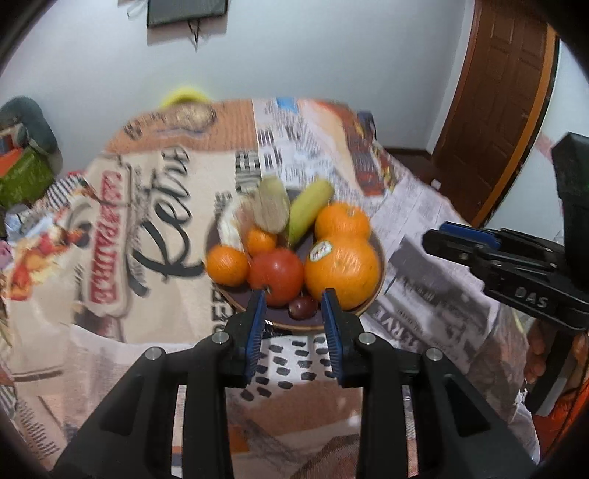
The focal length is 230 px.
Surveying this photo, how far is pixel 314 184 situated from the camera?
27.5 centimetres

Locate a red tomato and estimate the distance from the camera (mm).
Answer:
[276, 275], 173 mm

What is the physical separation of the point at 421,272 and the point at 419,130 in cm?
202.0

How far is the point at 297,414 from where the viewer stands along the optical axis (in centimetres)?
13.6

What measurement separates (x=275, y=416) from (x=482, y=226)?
1.429m

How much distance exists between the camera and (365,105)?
4.463 ft

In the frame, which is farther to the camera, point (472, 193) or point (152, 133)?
point (472, 193)

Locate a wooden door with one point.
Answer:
(504, 107)

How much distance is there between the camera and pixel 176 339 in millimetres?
165

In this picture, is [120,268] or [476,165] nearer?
[120,268]

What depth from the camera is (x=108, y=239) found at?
22.0cm

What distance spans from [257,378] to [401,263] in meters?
0.208

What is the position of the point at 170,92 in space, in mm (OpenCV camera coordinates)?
(-656, -767, 881)

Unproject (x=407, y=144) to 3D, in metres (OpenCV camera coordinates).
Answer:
(1.040, -0.854, 1.784)

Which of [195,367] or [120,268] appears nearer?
[195,367]

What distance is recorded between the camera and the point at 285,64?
0.996m

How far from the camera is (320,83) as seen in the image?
1148 mm

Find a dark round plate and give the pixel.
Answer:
[379,254]

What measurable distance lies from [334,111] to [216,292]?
502 mm

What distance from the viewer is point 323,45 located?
37.49 inches
